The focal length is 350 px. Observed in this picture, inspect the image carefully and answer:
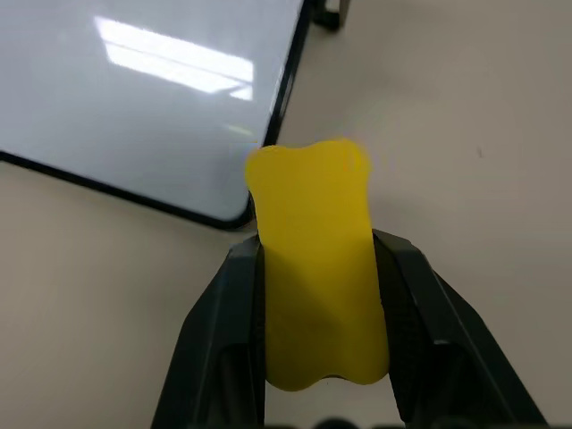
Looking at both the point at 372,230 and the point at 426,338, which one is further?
the point at 372,230

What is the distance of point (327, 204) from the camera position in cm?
9.0

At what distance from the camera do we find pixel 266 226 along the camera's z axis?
8.9 cm

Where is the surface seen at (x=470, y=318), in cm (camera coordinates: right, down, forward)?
(3.4, 1.9, 6.4)

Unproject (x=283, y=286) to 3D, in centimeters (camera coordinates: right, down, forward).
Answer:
(0.0, 1.7, 8.4)

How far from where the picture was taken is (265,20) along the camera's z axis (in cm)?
12.9

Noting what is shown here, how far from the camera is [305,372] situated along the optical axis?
7.9 centimetres

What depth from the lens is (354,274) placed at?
0.09 meters

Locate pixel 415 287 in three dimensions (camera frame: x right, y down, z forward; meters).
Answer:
(0.026, 0.014, 0.068)

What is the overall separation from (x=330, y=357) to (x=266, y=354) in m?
0.01

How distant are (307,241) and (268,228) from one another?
10 millimetres

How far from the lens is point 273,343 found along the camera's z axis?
8.1cm

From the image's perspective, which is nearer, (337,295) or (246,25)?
(337,295)

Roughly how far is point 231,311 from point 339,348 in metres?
0.03

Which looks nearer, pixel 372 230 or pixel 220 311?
pixel 220 311

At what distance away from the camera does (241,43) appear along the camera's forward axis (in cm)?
13.2

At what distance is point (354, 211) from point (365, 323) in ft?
0.09

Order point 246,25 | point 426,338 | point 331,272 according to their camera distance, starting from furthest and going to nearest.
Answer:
point 246,25, point 331,272, point 426,338

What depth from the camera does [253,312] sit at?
0.213ft

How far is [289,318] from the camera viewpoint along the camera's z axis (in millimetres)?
82

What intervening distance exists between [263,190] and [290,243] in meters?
0.02

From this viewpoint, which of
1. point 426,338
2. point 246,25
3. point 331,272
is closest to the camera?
point 426,338
